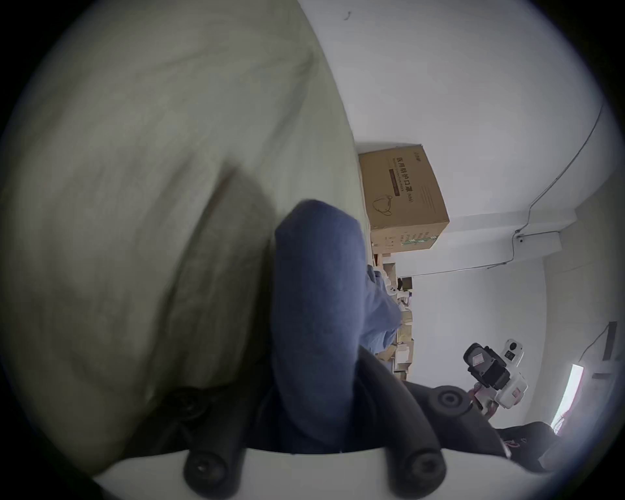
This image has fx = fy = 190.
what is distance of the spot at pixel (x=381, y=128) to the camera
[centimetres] Approx. 92.7 centimetres.
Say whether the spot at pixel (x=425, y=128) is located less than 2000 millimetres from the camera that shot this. Yes.
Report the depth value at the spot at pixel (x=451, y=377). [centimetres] Approx. 285.4 centimetres.
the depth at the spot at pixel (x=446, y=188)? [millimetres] Approx. 1403 millimetres.
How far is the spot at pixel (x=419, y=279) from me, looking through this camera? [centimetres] Approx. 370.4 centimetres.
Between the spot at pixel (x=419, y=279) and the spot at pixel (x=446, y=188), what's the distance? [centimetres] Approx. 284.6 centimetres.
